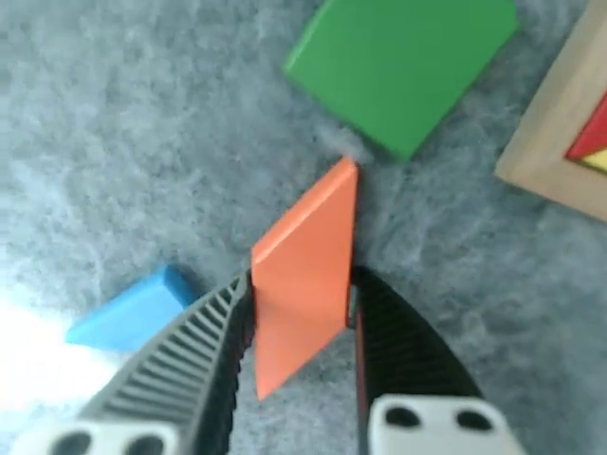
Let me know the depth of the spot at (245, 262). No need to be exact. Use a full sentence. The camera's distance to the spot at (245, 262) comes out to 11 cm.
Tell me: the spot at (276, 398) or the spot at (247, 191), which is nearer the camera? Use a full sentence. Comparing the spot at (276, 398) and the spot at (247, 191), the smaller distance from the camera belongs to the spot at (247, 191).
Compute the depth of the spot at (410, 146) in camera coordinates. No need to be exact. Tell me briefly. The spot at (410, 146) is at a depth of 9 cm.
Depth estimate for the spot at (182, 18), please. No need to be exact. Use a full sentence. The estimated depth of the spot at (182, 18) from the camera is 8 cm.
